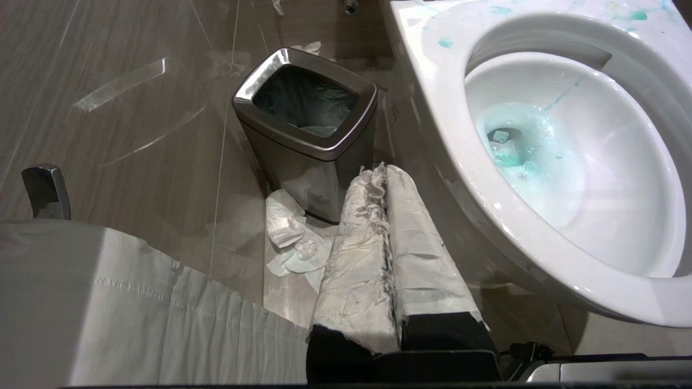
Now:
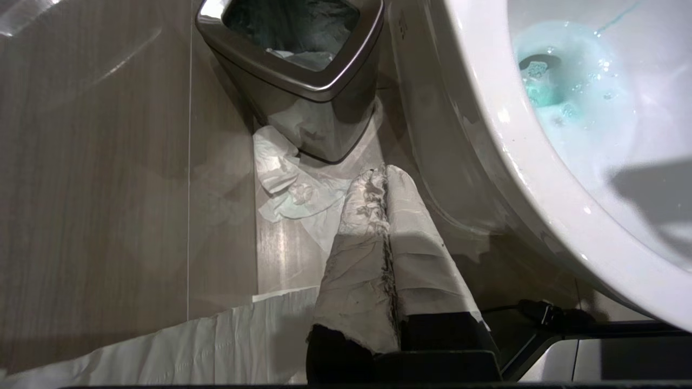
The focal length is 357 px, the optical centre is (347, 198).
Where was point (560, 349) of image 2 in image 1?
[544, 374]
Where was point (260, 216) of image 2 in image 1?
[268, 271]
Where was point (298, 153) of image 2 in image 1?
[305, 214]
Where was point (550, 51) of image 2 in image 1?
[509, 123]
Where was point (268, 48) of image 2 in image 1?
[286, 122]
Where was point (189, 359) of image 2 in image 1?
[223, 318]
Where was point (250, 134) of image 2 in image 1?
[263, 198]
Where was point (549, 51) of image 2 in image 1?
[508, 123]
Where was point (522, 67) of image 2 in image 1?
[489, 135]
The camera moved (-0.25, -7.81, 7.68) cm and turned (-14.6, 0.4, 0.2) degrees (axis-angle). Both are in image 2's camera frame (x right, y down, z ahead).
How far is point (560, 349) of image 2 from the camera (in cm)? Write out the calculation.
Match in image 1: (544, 374)
Lens distortion: small
With the camera's turn undone = (544, 374) rotated by (14.6, -0.4, -0.2) degrees = (525, 271)
Disparity in y = 271 - 349 = -78 px
Pixels from centre = 271 - 198 = 73 px
Depth = (focal length * move down - pixels from centre * move ahead) / disparity = (357 * (-7.81) - 73 * 7.68) / (-78) = (-2788.17 - 560.64) / (-78) = -3348.81 / (-78) = 42.9 cm
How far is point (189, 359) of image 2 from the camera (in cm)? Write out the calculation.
Match in image 1: (223, 318)
Lens distortion: small
With the camera's turn undone = (223, 318) rotated by (14.6, -0.4, -0.2) degrees = (227, 223)
Disparity in y = 223 - 359 = -136 px
Pixels from centre = 223 - 198 = 25 px
Depth = (focal length * move down - pixels from centre * move ahead) / disparity = (357 * (-7.81) - 25 * 7.68) / (-136) = (-2788.17 - 192) / (-136) = -2980.17 / (-136) = 21.9 cm
